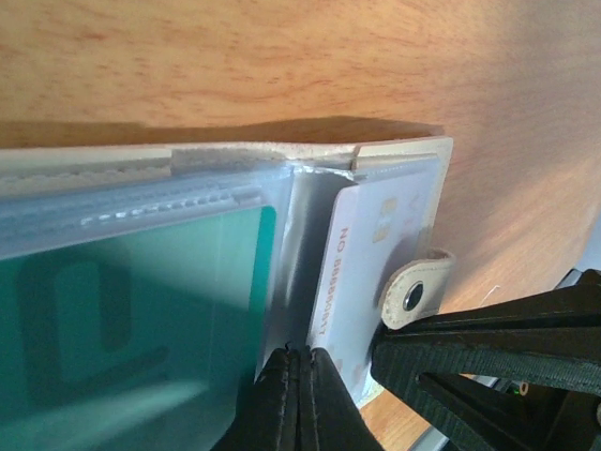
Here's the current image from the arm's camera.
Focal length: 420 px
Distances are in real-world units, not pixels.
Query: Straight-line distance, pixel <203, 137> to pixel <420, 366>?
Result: 9.8 centimetres.
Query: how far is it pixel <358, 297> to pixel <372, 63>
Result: 5.8 centimetres.
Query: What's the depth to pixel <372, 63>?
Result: 9.7 centimetres.
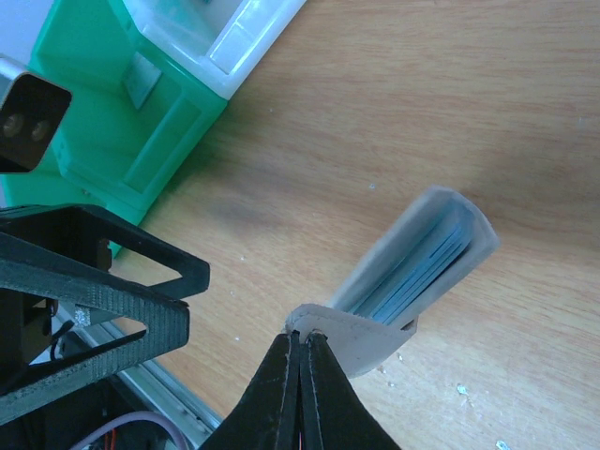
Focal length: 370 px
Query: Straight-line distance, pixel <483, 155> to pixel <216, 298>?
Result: 21.4 centimetres.
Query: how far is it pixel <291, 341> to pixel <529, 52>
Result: 17.9 centimetres.
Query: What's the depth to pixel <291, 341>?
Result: 8.7 centimetres.
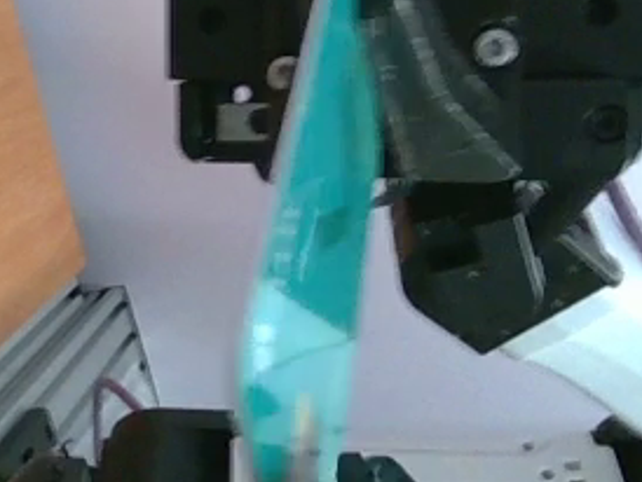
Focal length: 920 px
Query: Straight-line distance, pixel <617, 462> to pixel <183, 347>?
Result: 41.6 centimetres.
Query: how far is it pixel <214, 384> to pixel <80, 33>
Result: 32.5 centimetres.
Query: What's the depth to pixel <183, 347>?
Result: 80.2 centimetres.
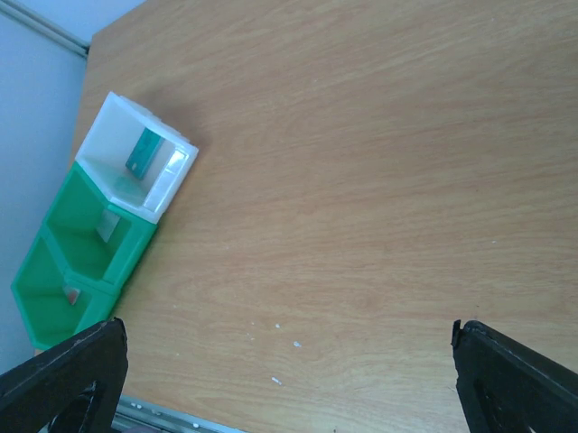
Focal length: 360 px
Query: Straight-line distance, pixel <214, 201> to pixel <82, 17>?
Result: 59.5 centimetres.
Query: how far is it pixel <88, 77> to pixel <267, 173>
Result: 57.1 centimetres.
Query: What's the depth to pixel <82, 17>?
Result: 74.9 centimetres.
